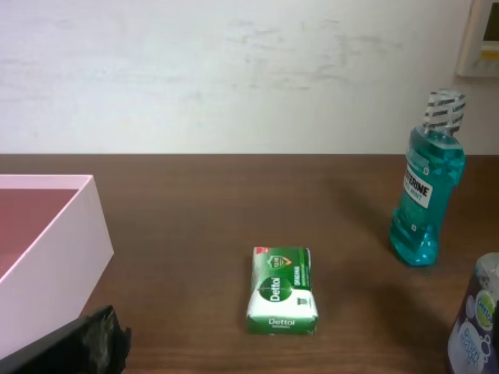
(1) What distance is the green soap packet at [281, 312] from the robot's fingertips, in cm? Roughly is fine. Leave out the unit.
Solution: 20
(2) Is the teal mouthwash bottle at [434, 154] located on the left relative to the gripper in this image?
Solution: no
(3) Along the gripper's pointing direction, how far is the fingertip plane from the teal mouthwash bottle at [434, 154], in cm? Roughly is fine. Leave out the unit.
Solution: 24
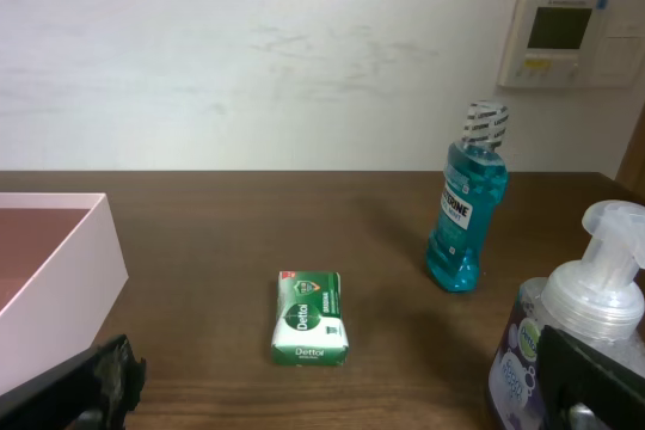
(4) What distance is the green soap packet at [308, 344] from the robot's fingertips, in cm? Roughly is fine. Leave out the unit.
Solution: 20
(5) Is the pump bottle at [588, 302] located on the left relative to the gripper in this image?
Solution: no
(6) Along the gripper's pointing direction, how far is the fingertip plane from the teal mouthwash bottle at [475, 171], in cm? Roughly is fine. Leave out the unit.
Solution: 24
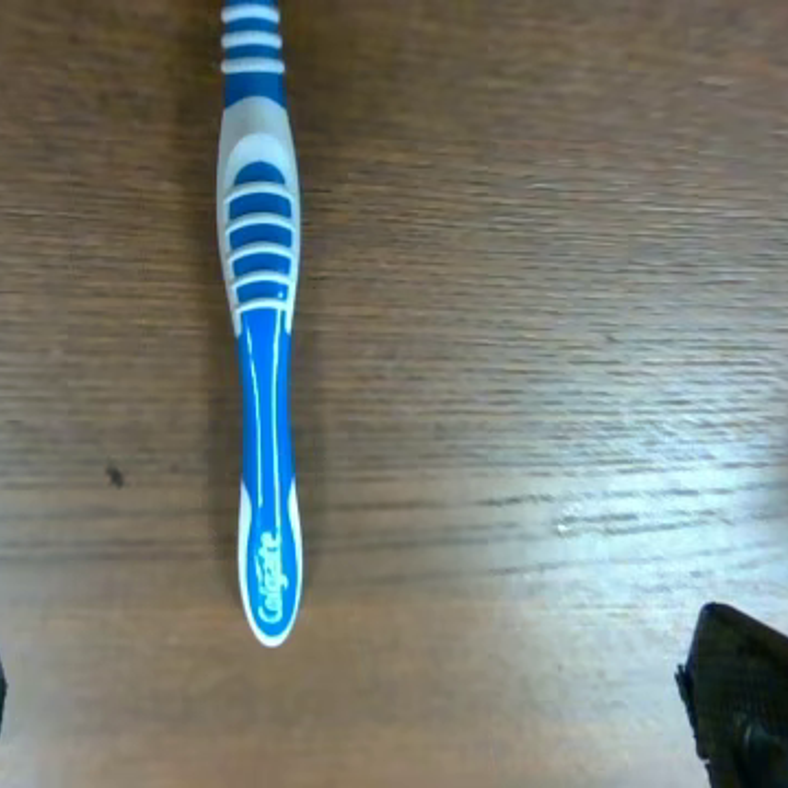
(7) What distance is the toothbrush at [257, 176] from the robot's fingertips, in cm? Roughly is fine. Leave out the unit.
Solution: 7
